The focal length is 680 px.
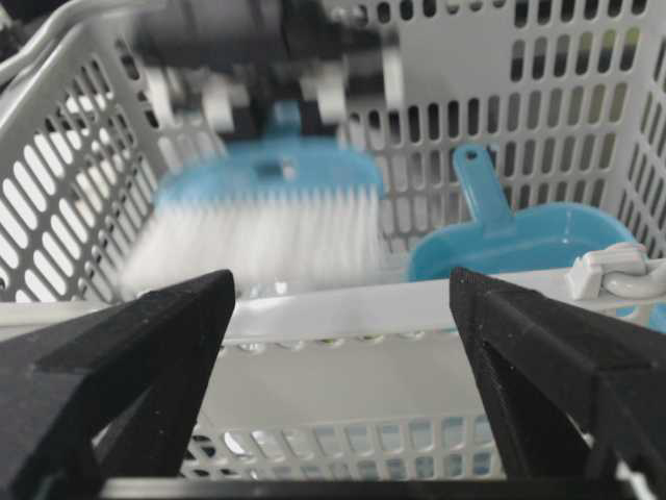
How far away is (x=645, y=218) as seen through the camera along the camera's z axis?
17.97 inches

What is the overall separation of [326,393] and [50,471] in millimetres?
202

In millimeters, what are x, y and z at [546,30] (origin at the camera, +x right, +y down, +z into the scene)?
(141, -148, 437)

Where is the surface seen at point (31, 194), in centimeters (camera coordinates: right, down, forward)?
(-15.9, -3.5, 36.2)

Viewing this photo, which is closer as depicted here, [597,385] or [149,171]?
[597,385]

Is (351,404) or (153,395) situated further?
(351,404)

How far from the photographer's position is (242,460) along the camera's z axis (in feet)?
1.086

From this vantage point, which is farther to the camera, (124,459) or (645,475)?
(124,459)

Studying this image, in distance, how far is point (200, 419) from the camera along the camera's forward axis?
11.64 inches

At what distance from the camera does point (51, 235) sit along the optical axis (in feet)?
1.234

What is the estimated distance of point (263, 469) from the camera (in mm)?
335

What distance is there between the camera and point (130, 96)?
48.2 centimetres

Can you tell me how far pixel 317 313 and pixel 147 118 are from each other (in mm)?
325

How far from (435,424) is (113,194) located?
0.273 metres

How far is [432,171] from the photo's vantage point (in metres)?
0.517

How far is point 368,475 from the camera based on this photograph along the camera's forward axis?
34.6cm

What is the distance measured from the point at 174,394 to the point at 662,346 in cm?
8.4
